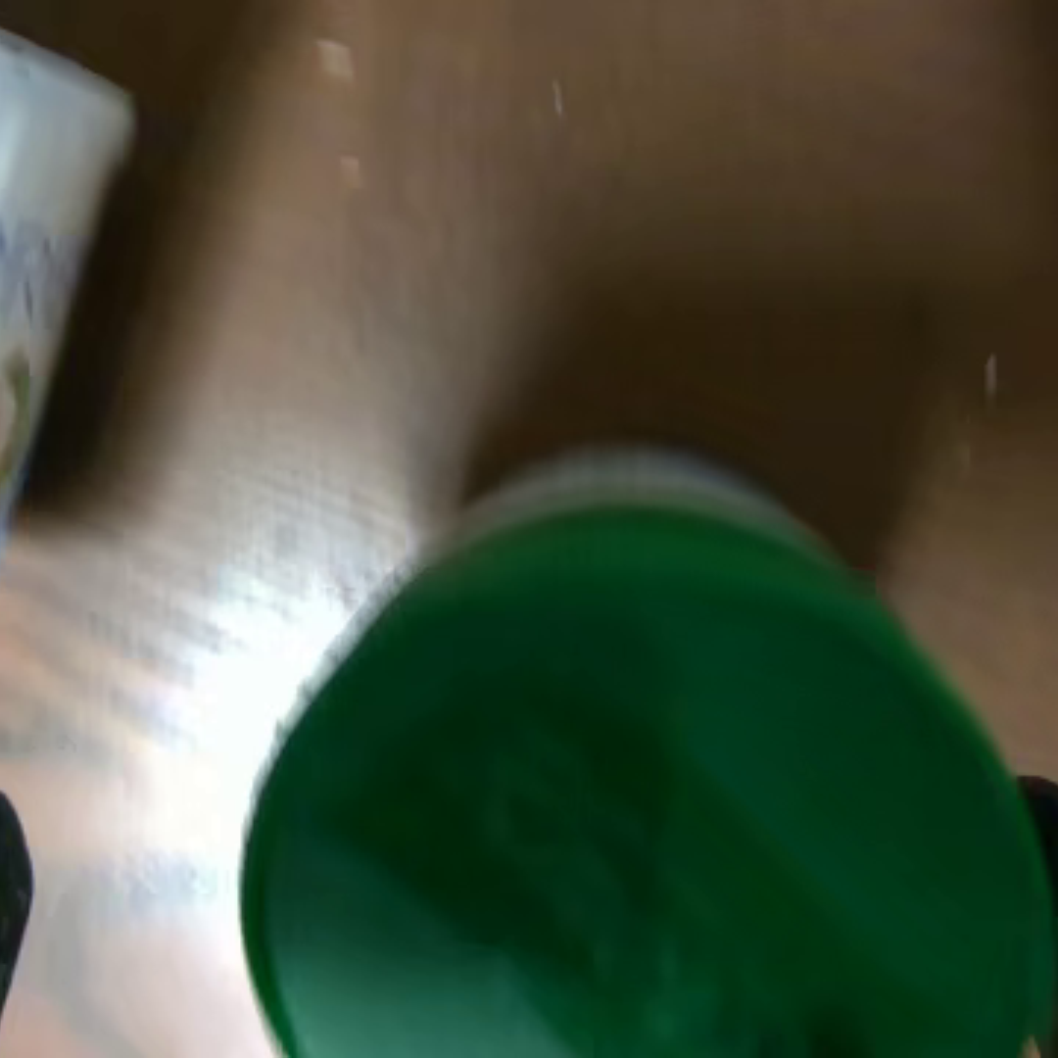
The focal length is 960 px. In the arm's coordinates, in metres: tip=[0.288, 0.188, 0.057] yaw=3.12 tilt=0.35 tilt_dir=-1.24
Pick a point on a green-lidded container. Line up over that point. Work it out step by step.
Green-lidded container: pixel (648, 780)
Spot straight below the gripper: (489, 875)
Error right in the picture ≈ 0.015 m
Error up in the picture ≈ 0.017 m
Picture right, in the arm's axes = (cos(yaw), sin(yaw)) = (cos(3.12), sin(3.12)) = (-1.000, 0.022)
Picture up, in the arm's axes = (-sin(yaw), cos(yaw)) = (-0.022, -1.000)
Move = error right * picture right + error up * picture up = 0.015 * (-1.000, 0.022) + 0.017 * (-0.022, -1.000) = (-0.015, -0.017) m
Goal = tip + move = (0.288, 0.188) + (-0.015, -0.017) = (0.273, 0.171) m
Length of the move = sqrt((-0.015)^2 + (-0.017)^2) = 0.023 m
Lined up before the move (within 0.02 m)? 0.023 >= 0.02, so no
